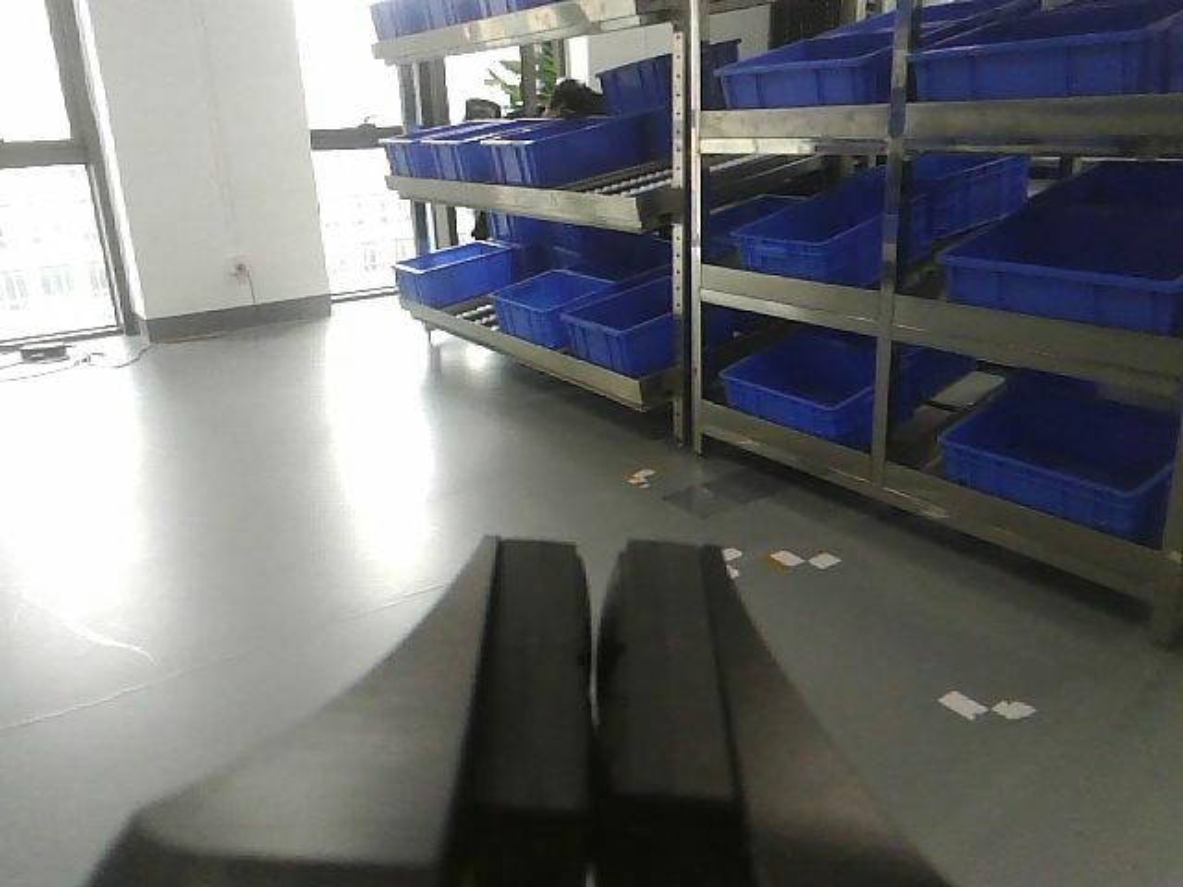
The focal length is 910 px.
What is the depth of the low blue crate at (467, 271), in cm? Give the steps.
True size ≈ 48.7 cm
Opposite edges: (399, 288), (516, 259)
Apparent size = sqrt((516 - 399)^2 + (288 - 259)^2) = 121 px
Depth = focal length * true size / apparent size = 910 * 48.7 / 121 = 366.3 cm
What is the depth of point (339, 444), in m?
2.778
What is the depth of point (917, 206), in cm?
215.3
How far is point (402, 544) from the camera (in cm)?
212.2
